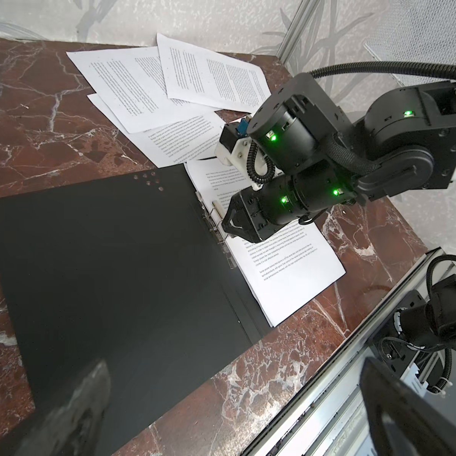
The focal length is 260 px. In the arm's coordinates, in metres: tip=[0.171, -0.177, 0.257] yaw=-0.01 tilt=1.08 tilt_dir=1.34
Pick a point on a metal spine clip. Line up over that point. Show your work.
Metal spine clip: pixel (213, 225)
Going straight down, the gripper lands at: (147, 394)
Error right in the picture ~ 0.068 m
Error up in the picture ~ 0.224 m
Picture right, in the arm's axes = (cos(yaw), sin(yaw)) = (cos(-0.01), sin(-0.01)) = (1.000, -0.010)
Picture up, in the arm's axes = (-sin(yaw), cos(yaw)) = (0.010, 1.000)
Move = error right * picture right + error up * picture up = 0.068 * (1.000, -0.010) + 0.224 * (0.010, 1.000) = (0.070, 0.223) m
Goal = tip + move = (0.171, -0.177) + (0.070, 0.223) = (0.241, 0.046) m
Distance to move = sqrt(0.070**2 + 0.223**2) = 0.234 m
Lined up before the move (within 0.02 m)? 0.234 >= 0.02, so no
